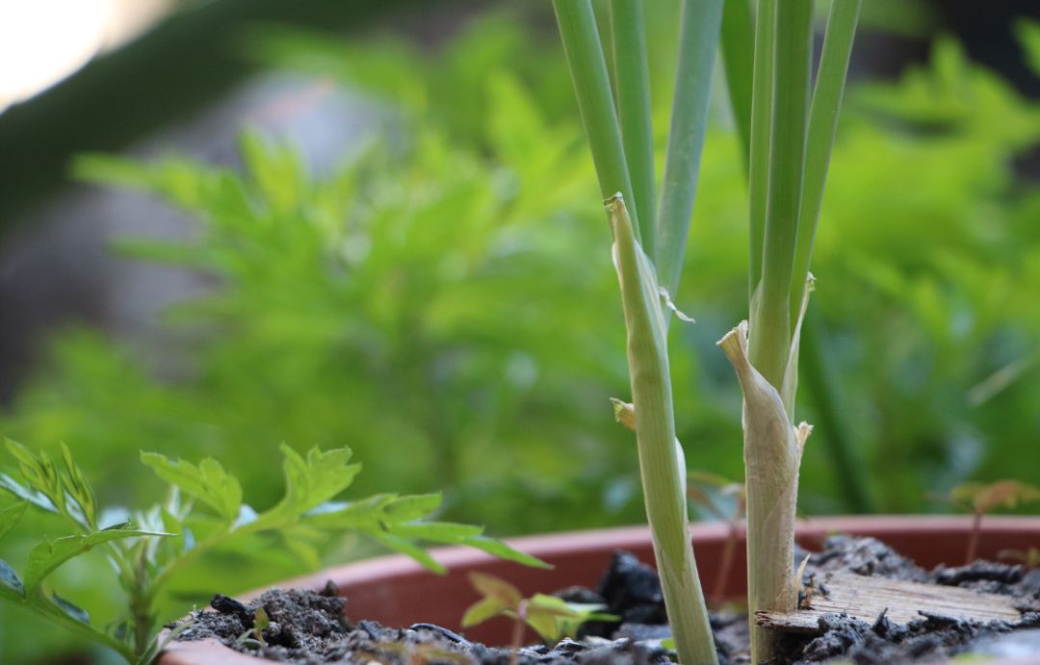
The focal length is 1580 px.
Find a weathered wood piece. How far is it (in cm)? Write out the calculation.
Pixel: (891, 600)
Edges: (755, 614), (1019, 600)
Size in the image = sqrt((1019 - 755)^2 + (614 - 600)^2) = 264 px
True size ≈ 5.7 cm
Distance = focal length * true size / size in the image = 1580 * 5.7 / 264 = 34.1 cm
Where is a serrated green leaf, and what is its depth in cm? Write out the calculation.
Pixel: (70, 549)
Edges: (25, 568), (172, 534)
Size in the image = sqrt((172 - 25)^2 + (568 - 534)^2) = 151 px
True size ≈ 3.1 cm
Distance = focal length * true size / size in the image = 1580 * 3.1 / 151 = 32.4 cm
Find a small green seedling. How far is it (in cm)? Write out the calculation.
Pixel: (733, 520)
Edges: (715, 474), (725, 601)
Size in the image = sqrt((725 - 715)^2 + (601 - 474)^2) = 127 px
True size ≈ 3.3 cm
Distance = focal length * true size / size in the image = 1580 * 3.3 / 127 = 41.1 cm
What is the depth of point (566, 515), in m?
0.56
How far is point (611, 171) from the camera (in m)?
0.32
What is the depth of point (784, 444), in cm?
31.9
